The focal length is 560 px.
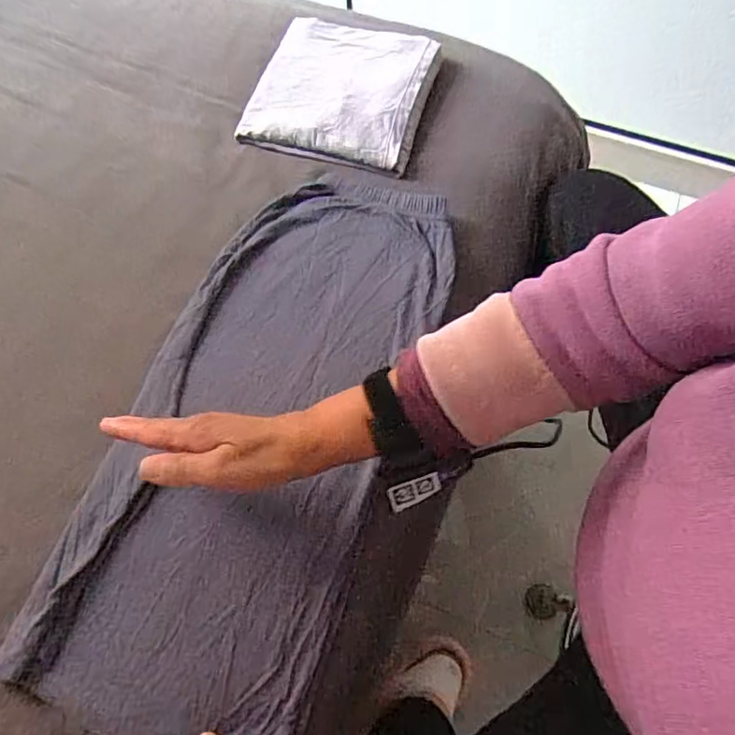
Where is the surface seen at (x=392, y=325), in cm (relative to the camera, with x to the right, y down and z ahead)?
(2.4, -4.2, 53.4)

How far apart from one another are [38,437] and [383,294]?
0.35m

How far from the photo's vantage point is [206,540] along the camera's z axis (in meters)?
0.46

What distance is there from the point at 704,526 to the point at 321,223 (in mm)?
435

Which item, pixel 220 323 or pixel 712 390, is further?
pixel 220 323

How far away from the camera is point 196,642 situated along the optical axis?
0.44m

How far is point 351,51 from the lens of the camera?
0.63 m

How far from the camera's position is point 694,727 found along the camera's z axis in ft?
0.80

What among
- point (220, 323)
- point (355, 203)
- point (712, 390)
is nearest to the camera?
point (712, 390)

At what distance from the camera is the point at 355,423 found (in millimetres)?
369

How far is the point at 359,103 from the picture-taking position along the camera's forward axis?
1.991 ft

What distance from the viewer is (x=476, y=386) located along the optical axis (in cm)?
34.4

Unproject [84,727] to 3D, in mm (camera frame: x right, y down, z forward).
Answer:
(-201, 255, 409)

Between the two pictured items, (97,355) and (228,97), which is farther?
(228,97)

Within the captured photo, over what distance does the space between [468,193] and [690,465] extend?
0.40m

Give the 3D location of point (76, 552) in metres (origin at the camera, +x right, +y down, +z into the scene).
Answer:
(-0.231, 0.144, 0.448)

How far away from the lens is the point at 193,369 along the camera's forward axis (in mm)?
506

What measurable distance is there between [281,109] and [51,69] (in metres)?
0.31

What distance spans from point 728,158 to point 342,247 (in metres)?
0.94

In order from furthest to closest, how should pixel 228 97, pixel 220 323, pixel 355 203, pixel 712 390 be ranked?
1. pixel 228 97
2. pixel 355 203
3. pixel 220 323
4. pixel 712 390

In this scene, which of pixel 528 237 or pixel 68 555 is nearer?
pixel 68 555

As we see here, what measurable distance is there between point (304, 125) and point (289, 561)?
448 mm

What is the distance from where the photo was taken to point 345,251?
56.4cm
